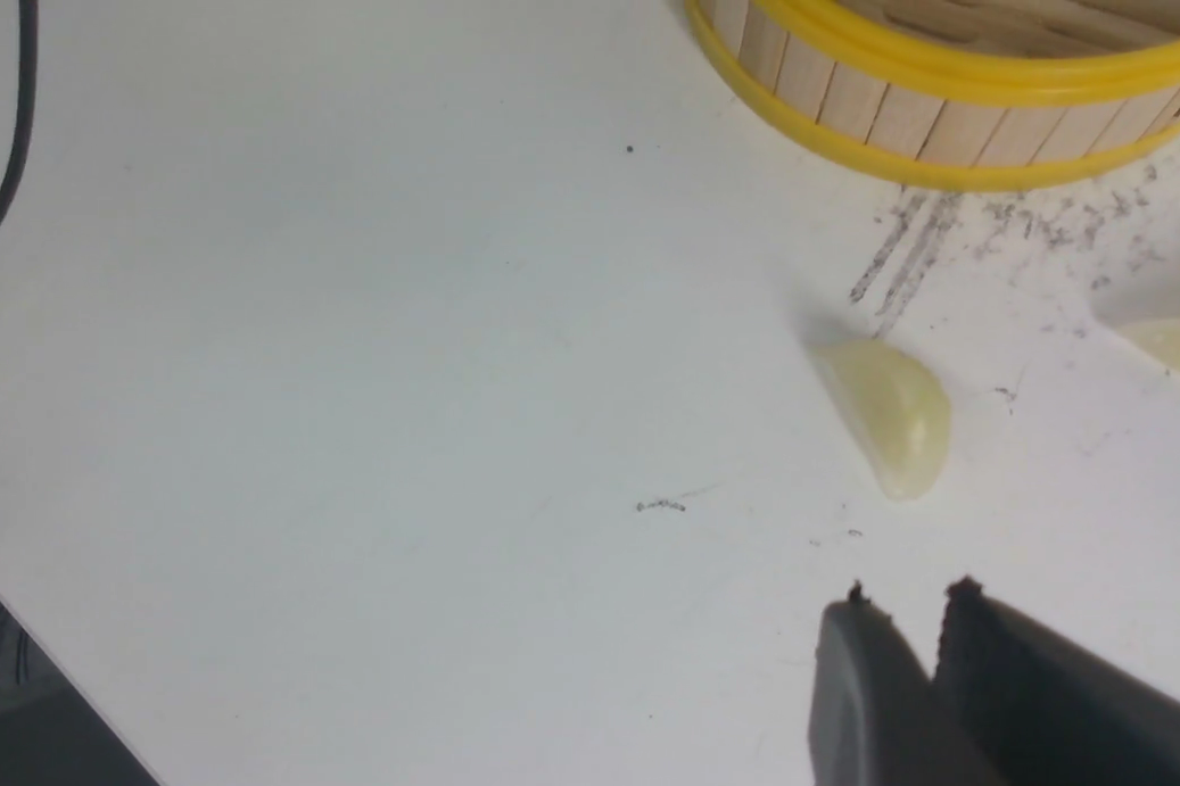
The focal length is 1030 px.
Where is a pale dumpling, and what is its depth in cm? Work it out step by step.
Pixel: (888, 394)
Edges: (858, 340), (935, 481)
Size in the image = √((935 − 858)² + (481 − 340)²) = 161 px
True size ≈ 5.3 cm
Distance from the camera = focal length × true size ÷ size in the image = 1030 × 5.3 ÷ 161 = 33.9 cm
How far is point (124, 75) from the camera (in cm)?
43.2
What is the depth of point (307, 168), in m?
0.408
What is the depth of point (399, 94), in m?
0.413
